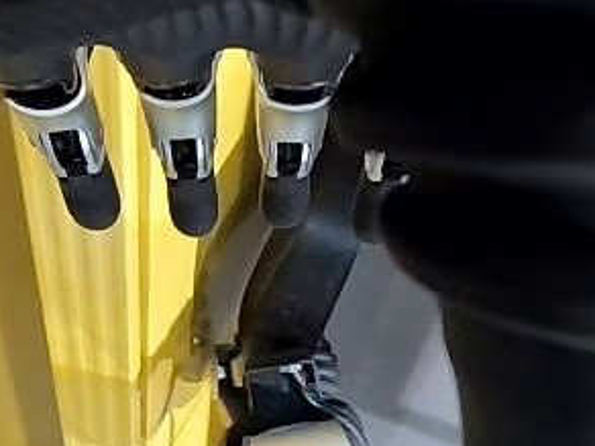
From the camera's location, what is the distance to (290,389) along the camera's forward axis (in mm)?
309

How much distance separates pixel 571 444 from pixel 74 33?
79 mm

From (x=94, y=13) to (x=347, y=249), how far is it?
0.748 ft

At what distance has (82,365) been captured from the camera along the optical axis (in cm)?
28.3

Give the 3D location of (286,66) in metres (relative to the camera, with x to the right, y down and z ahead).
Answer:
(-0.003, -0.029, 0.133)

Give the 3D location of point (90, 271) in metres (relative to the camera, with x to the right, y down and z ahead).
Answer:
(-0.082, 0.019, 0.249)

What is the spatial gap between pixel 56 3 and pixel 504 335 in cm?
6.8

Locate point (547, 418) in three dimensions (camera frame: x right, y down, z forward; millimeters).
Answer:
(24, 19, 62)

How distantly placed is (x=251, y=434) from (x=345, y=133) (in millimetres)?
257

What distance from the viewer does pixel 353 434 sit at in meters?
0.302

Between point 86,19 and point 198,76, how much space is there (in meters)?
0.048

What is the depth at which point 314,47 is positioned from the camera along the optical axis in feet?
0.346

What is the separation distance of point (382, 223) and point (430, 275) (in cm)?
1.0

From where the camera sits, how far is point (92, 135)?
5.56 inches

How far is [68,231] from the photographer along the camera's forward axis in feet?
0.789

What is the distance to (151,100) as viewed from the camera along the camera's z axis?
143 millimetres

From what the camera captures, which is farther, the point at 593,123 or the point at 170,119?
the point at 170,119

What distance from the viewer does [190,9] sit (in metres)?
0.086

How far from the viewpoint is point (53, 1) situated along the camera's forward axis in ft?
0.282
